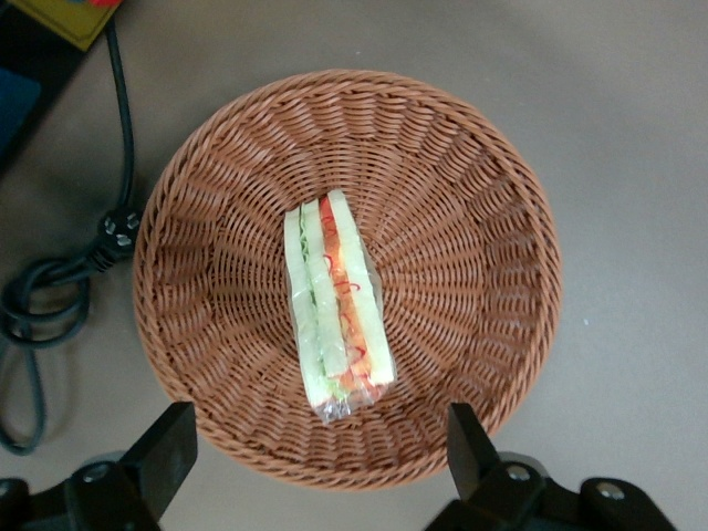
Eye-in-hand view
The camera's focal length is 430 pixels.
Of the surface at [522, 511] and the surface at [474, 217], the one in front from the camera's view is the surface at [522, 511].
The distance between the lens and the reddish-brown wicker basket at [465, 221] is 33 cm.
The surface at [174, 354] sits 30 cm from the camera.
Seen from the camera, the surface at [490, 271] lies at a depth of 33 cm.
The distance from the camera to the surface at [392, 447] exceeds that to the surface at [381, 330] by 8 cm.
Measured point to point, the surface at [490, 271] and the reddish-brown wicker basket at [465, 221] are 4 cm apart.
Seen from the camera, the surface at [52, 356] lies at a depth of 35 cm.
